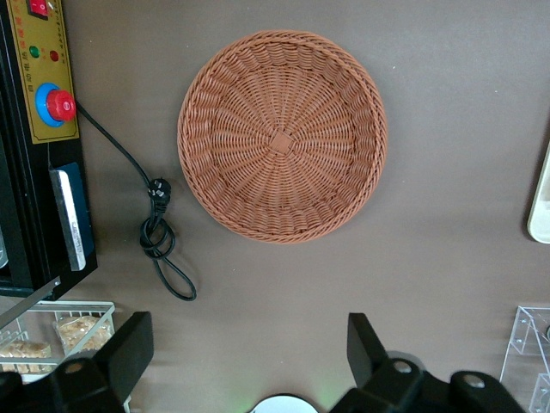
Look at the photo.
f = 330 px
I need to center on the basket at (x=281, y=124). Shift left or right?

Right

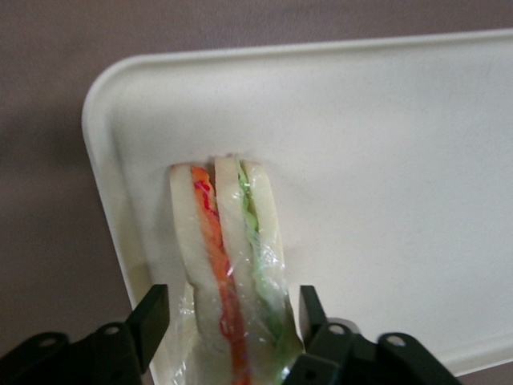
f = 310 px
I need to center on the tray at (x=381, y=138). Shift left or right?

Right

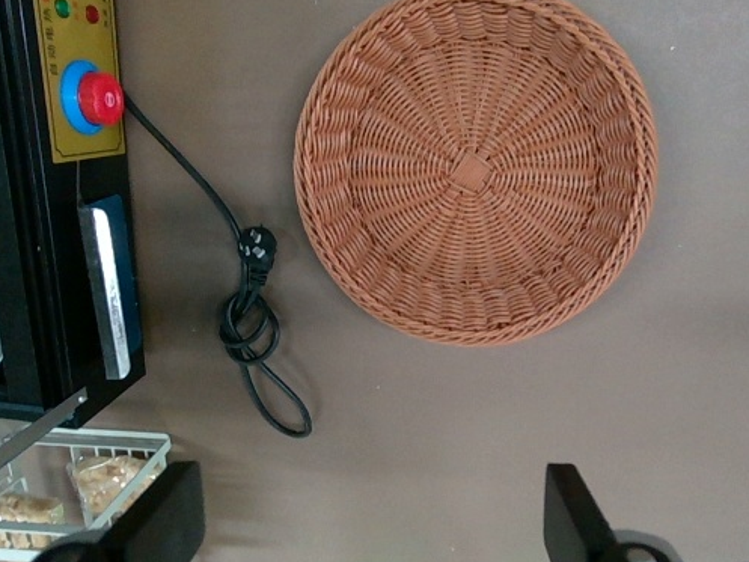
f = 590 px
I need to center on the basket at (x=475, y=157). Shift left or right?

Right

